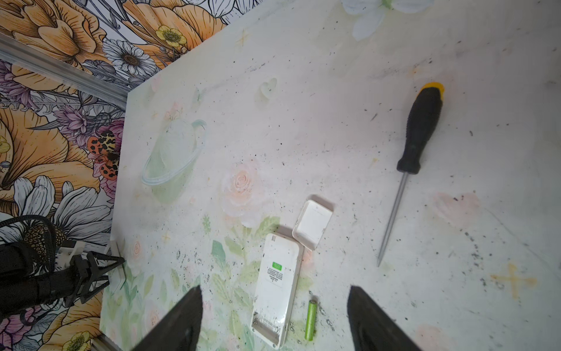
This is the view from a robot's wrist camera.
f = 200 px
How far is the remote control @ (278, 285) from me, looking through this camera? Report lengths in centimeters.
Estimated at 26.4 cm.

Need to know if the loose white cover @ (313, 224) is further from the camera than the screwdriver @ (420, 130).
yes

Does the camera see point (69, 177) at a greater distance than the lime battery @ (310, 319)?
yes

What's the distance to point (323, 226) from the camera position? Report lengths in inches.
Roughly 10.1 in.

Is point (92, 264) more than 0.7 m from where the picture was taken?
no

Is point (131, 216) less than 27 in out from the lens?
yes

